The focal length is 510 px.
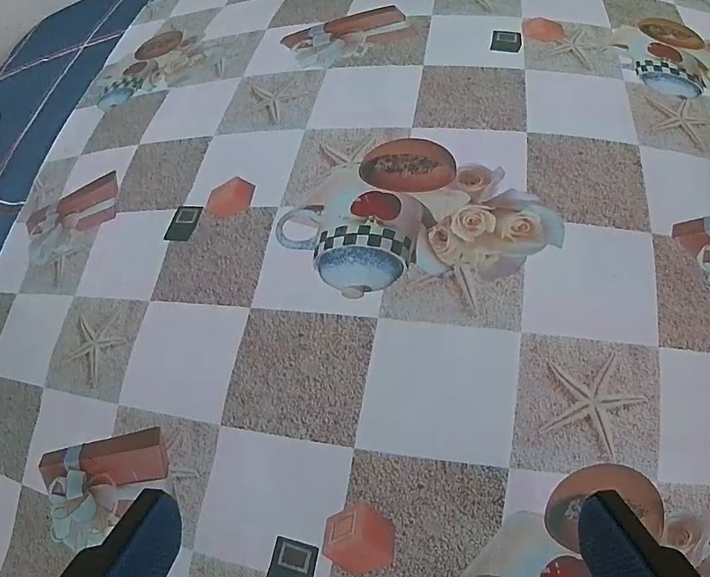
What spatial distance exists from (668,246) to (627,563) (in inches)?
7.60

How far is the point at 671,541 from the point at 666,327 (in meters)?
0.097

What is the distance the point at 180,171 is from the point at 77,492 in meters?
0.208

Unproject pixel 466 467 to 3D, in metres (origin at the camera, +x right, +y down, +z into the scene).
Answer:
(0.046, 0.073, 0.195)

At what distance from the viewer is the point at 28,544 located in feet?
0.717

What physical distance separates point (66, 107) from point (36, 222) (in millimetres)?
144

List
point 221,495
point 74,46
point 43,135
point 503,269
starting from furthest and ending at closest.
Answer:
point 74,46 > point 43,135 > point 503,269 > point 221,495

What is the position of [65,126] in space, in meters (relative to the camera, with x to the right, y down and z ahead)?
(-0.263, -0.155, 0.391)

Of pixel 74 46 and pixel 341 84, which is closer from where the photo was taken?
pixel 341 84

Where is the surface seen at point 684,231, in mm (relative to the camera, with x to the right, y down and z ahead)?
(169, -35, 221)

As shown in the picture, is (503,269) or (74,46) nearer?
(503,269)

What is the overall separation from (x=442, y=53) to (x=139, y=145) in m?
0.225

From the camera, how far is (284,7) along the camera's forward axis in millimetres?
389

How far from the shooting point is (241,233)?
278 millimetres

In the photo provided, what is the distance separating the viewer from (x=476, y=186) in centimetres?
25.9

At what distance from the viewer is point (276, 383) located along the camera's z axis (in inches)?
9.13

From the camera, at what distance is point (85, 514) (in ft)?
0.723

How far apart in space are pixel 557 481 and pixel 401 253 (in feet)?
0.426

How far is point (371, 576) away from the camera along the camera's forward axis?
18.1 cm

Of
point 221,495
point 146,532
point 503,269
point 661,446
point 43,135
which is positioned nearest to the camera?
point 146,532

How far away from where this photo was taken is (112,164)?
34.1 centimetres

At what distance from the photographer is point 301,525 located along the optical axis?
19.7cm

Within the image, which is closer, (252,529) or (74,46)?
(252,529)
